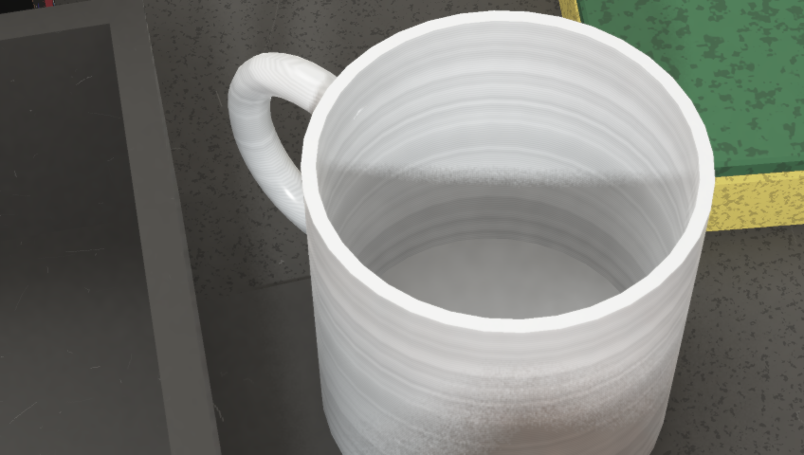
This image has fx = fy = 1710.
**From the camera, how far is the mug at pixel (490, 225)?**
43.0 centimeters

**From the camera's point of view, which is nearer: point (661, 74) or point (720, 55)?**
point (661, 74)

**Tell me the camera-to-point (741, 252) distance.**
43.8 centimeters

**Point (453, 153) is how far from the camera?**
40.5 centimeters

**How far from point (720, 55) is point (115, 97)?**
15.4 centimeters

